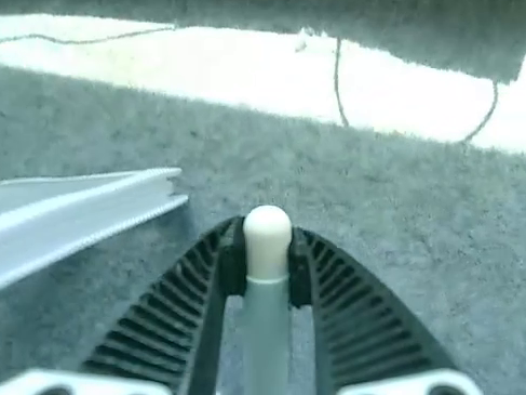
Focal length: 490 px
Q: How much does the rounded white cap located at x=267, y=242 measure along its longest side (centimeters)? Answer in JSON.
A: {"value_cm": 1.8}
Q: What's the minimum gripper opening that fits around the rounded white cap located at x=267, y=242 (centimeters)? Answer in JSON.
A: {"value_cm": 1.1}
Q: Please report the distance between the lens and the rounded white cap located at x=267, y=242. [centimeters] Answer in JSON.
A: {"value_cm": 11.9}
